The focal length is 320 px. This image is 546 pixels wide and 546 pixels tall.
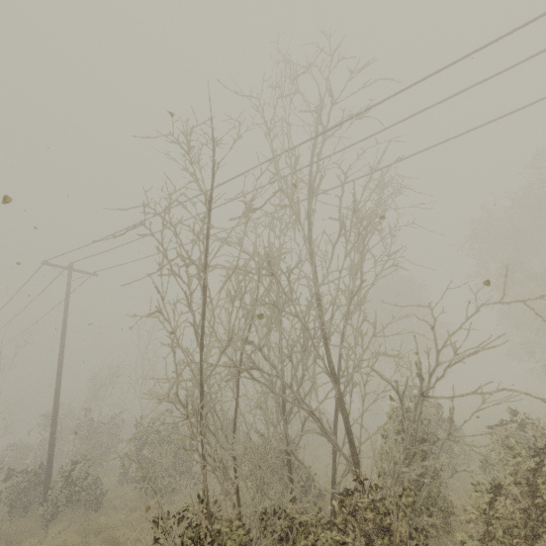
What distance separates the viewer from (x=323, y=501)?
11.1 m

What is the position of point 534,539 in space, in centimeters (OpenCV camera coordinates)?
(466, 478, 575)

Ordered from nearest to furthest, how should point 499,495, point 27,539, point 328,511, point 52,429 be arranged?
point 499,495, point 328,511, point 27,539, point 52,429

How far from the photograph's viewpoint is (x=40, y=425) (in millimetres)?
24954

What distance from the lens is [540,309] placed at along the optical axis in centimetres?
2224

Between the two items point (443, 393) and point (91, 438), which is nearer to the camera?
point (91, 438)

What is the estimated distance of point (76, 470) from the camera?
13783 mm

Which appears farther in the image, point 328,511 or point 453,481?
point 453,481

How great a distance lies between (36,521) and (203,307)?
46.6 feet

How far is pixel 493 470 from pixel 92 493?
51.7 ft

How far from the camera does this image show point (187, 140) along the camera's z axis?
5.88 metres

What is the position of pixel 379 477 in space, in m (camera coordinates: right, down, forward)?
(2.21, 4.30, 6.65)

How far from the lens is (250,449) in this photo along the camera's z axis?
631 centimetres

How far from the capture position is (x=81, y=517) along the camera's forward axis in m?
12.3

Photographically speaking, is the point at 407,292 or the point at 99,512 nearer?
the point at 99,512

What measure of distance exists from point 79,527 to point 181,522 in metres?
9.49

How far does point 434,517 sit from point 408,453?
5.45 feet

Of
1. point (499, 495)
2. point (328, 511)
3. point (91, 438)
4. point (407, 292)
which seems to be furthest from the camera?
point (407, 292)

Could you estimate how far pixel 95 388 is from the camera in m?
25.9

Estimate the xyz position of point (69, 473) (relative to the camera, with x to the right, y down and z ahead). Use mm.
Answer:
(-9248, 9114, 13868)

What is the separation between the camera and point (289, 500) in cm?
670
